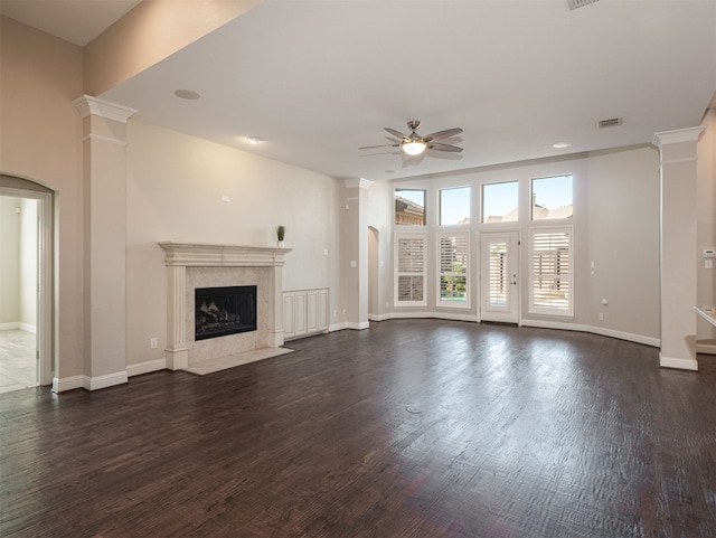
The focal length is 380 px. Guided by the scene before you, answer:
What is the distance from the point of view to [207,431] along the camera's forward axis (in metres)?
3.11

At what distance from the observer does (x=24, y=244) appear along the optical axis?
716 centimetres

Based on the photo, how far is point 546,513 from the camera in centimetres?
210

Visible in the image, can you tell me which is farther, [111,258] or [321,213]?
[321,213]

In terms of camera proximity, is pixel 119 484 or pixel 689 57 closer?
pixel 119 484

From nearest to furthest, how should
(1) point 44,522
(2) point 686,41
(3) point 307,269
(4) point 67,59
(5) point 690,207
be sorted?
(1) point 44,522, (2) point 686,41, (4) point 67,59, (5) point 690,207, (3) point 307,269

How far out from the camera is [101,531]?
6.36ft

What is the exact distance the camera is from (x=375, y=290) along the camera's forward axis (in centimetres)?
902

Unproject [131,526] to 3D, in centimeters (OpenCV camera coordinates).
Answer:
(-119, 135, 199)

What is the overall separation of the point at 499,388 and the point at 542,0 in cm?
349

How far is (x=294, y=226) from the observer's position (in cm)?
679

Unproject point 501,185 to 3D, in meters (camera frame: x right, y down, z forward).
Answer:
(3.23, -1.88, 8.52)

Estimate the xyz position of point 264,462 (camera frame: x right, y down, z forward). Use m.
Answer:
(-0.64, 1.34, 2.62)

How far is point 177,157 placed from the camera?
4.99m

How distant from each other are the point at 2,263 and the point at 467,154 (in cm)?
854

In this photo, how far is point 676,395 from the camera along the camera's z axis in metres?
3.95

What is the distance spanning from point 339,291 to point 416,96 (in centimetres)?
465

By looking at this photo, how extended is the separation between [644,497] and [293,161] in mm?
5962

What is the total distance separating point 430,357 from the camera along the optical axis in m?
5.48

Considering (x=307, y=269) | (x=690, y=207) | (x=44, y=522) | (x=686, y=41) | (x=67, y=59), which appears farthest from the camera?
(x=307, y=269)

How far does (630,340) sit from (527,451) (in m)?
5.13

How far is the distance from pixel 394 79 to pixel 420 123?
1112 millimetres

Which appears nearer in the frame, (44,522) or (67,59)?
(44,522)
